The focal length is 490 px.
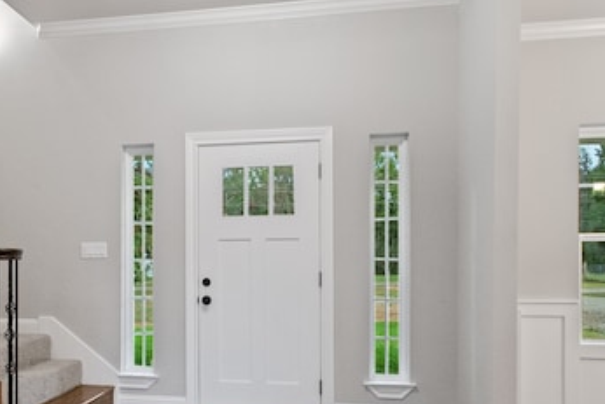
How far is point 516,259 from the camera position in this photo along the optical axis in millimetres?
2832

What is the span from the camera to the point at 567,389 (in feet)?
11.3

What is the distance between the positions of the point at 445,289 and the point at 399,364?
633mm

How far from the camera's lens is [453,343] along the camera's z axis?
353 centimetres

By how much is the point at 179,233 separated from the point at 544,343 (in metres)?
2.68

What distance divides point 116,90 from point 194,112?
2.19 ft

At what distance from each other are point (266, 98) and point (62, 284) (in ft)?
7.05

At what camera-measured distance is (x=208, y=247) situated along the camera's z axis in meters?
3.67

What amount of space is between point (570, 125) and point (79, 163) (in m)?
3.55

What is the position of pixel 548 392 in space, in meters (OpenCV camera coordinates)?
(1.64, 1.31, 3.45)

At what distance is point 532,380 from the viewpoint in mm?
3452

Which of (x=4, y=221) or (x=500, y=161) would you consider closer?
(x=500, y=161)

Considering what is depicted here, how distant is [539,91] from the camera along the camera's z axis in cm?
372

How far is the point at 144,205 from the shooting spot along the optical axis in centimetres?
385

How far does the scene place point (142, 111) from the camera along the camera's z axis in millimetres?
3816

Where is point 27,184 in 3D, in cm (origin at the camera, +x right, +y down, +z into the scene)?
(-222, -14, 377)

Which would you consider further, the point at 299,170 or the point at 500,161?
the point at 299,170

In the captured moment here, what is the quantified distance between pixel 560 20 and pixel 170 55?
8.95 ft

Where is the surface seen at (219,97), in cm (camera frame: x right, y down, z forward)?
(-64, -77, 380)

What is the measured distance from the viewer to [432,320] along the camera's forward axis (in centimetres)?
356
